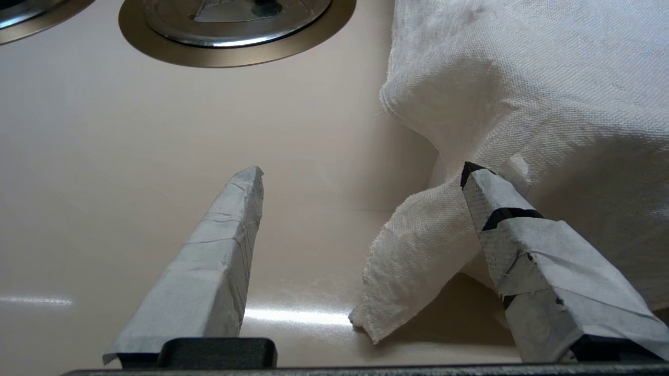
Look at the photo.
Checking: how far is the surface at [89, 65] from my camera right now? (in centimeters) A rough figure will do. It's about 28 centimeters away.
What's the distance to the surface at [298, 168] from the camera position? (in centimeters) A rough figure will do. 21 centimeters from the camera.
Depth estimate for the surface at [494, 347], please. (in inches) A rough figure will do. Around 6 inches.
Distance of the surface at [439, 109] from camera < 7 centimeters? no
